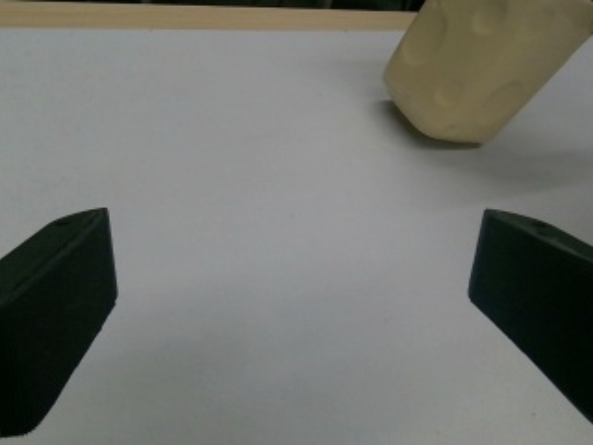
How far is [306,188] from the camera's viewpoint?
0.873 ft

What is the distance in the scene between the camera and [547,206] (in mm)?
308

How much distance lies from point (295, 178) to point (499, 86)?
0.151 meters

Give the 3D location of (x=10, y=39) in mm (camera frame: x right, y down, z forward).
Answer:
(-228, -146, 302)

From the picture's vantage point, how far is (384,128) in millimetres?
329

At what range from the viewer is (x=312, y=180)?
27.2cm

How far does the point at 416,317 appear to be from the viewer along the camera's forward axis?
0.220m

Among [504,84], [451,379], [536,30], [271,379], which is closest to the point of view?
[271,379]

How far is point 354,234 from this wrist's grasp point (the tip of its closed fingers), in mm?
139

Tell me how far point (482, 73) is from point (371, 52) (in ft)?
0.542

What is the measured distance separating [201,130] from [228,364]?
0.549ft

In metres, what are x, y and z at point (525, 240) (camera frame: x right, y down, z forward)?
(0.048, 0.004, 0.088)

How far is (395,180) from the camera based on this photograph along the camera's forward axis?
0.290m

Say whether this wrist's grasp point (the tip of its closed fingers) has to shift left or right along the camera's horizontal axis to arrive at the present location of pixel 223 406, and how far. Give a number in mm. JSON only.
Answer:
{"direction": "left", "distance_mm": 33}

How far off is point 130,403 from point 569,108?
1.539 ft

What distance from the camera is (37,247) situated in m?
0.072

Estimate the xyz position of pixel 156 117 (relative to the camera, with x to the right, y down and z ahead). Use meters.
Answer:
(-0.100, -0.074, 0.279)

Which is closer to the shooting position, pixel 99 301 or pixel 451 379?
pixel 99 301

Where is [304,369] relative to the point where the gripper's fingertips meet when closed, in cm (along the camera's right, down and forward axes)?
(0.2, 6.1, 7.4)

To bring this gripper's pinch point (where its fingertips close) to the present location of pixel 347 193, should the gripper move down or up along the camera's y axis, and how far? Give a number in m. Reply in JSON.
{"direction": "up", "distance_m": 0.027}

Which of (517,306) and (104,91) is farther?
(104,91)

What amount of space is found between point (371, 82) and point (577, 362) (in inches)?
13.06

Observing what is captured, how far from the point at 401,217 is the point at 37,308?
9.15 inches

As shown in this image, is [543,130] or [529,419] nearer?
[529,419]

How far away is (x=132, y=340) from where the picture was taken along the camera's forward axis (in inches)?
6.99

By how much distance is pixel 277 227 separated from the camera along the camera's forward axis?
0.239 m

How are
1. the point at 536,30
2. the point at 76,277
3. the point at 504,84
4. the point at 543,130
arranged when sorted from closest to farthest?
1. the point at 76,277
2. the point at 536,30
3. the point at 504,84
4. the point at 543,130
